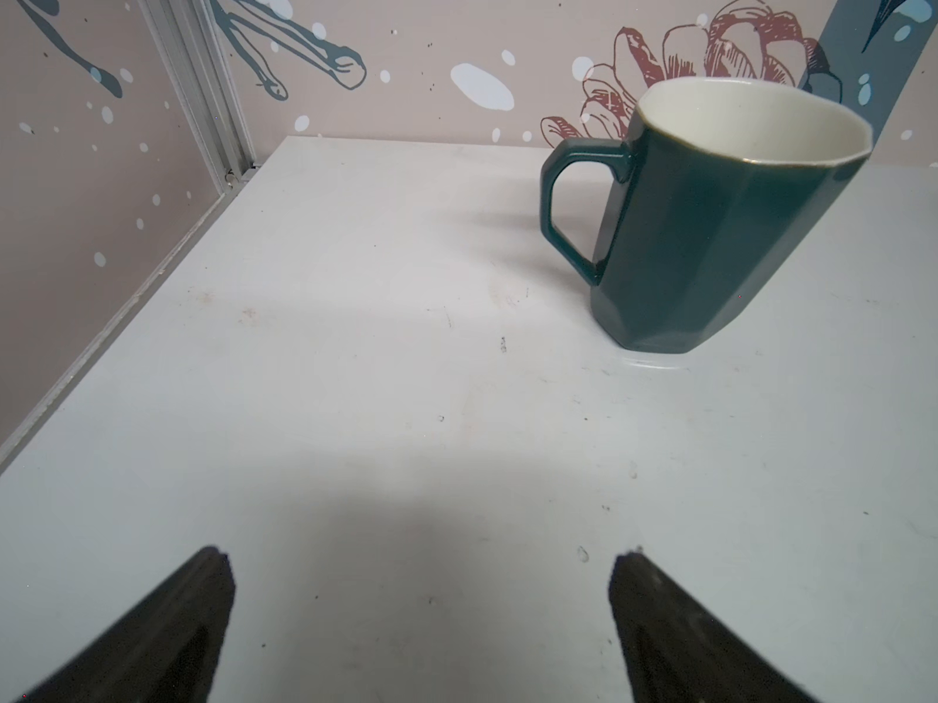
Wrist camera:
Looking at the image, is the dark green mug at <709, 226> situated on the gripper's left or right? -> right
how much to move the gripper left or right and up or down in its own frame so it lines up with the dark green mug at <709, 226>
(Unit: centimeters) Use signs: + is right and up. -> [11.5, 5.6]
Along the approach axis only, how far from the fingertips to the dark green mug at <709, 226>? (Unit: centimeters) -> 10.1
